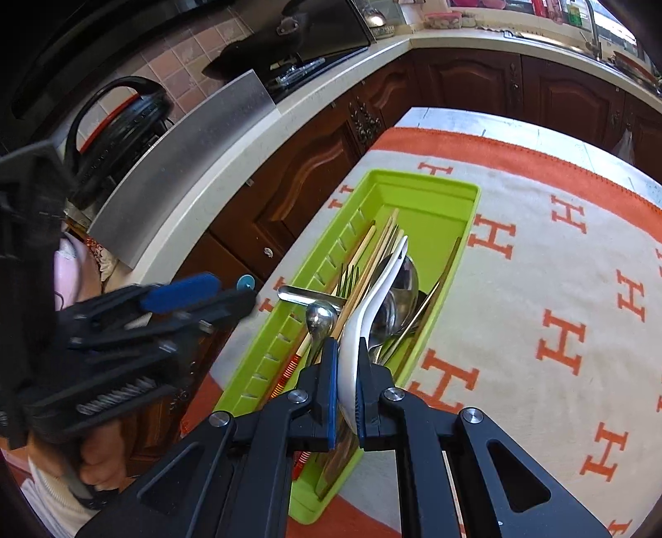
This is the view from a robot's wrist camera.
Question: Does the green tray at pixel 435,195 appear closer to the camera than the cream cloth at pixel 538,290 in this picture? Yes or no?
Answer: no

Question: quick check: the metal spoons at pixel 397,298 or the white spoon at pixel 364,315 closer to cam?
Answer: the white spoon

Question: At what distance from the camera does the spot at pixel 265,271 appear? In millimetres, please.
Answer: ~428 millimetres

Question: Of the two, the spot at pixel 331,288 and the spot at pixel 278,150, which one is farther back?
Answer: the spot at pixel 278,150

Question: The spot at pixel 468,285 vs the spot at pixel 541,354: is the first one nearer the camera? Yes or no?
Answer: no

